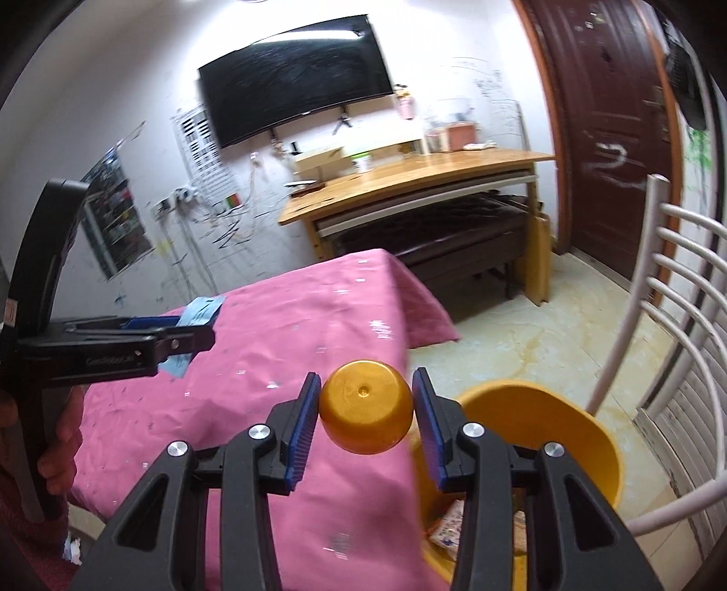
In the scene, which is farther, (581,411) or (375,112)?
(375,112)

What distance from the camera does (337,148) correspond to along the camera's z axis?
125.7 centimetres

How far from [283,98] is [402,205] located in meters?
0.926

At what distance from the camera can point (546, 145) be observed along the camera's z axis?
126.9 cm

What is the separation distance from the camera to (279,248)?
1577 millimetres

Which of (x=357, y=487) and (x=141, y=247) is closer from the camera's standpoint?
(x=357, y=487)

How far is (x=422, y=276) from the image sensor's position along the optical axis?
1.089 meters

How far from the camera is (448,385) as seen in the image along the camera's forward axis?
41.81 inches

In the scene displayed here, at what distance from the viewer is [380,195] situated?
2.890 feet

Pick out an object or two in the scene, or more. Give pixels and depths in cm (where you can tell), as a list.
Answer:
- TV (296, 77): 102.6 cm
- packet (199, 314): 18.9 cm
- round orange cap (366, 410): 10.1 cm
- white slatted chair (672, 291)
- yellow trash bin (568, 432): 23.0 cm

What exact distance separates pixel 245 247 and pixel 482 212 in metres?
1.312

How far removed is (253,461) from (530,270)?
145.2 centimetres

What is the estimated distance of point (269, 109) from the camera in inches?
43.34

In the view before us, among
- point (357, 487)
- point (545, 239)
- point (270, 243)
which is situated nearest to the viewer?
point (357, 487)

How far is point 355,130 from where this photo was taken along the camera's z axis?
4.267 ft

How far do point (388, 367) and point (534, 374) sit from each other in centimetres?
111.0

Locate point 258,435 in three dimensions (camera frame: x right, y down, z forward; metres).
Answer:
(-0.032, 0.038, 0.075)

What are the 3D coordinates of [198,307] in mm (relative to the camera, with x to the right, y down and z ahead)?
(-133, -2, 197)
